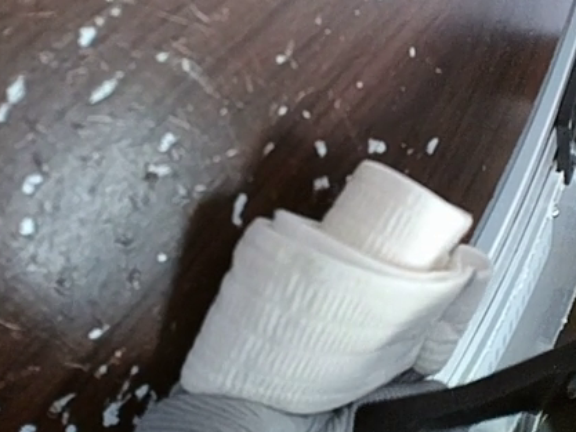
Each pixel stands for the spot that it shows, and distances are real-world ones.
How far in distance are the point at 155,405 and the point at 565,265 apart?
1.668 feet

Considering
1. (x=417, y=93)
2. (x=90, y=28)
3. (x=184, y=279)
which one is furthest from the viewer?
(x=417, y=93)

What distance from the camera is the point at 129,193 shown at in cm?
7.0

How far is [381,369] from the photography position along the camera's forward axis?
0.099 meters

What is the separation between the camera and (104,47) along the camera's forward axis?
0.061 meters

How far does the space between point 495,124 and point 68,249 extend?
17.4cm

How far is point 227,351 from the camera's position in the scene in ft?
0.273

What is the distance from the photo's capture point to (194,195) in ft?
0.261

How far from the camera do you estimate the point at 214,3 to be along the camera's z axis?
7.2cm

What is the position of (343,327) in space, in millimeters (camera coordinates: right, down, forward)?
(10, 20, 83)

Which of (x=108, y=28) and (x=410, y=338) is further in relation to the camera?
(x=410, y=338)

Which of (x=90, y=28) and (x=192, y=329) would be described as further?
(x=192, y=329)

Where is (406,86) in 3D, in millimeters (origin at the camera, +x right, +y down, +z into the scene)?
(33, -35, 121)

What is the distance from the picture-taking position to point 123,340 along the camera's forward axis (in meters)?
0.076

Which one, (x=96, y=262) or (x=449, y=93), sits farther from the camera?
(x=449, y=93)

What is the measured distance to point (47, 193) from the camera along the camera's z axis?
0.060m

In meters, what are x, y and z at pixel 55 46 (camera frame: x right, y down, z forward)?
(-0.031, -0.024, 0.055)

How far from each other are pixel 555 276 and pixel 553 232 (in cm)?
11.9

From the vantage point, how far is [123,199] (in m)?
0.070

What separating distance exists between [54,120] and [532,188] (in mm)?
270

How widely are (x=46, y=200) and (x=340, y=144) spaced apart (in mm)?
67

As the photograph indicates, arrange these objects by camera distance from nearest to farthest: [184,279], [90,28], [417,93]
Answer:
[90,28]
[184,279]
[417,93]
